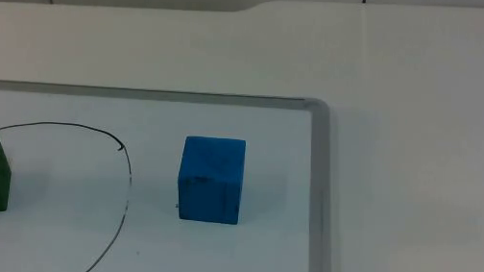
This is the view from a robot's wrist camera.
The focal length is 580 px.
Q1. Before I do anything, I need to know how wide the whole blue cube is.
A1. ~0.048 m

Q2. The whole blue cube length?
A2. ~0.068 m

